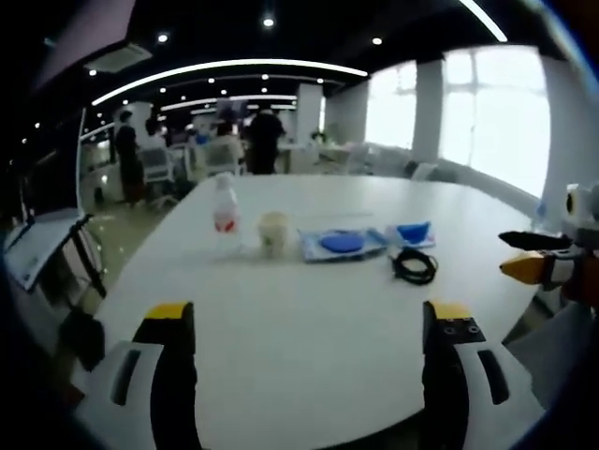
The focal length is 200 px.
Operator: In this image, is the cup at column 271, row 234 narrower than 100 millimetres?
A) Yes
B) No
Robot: A
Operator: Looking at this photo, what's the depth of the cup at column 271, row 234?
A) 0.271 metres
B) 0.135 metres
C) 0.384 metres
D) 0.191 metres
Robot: C
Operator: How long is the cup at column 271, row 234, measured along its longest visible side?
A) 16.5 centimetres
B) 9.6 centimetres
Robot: B
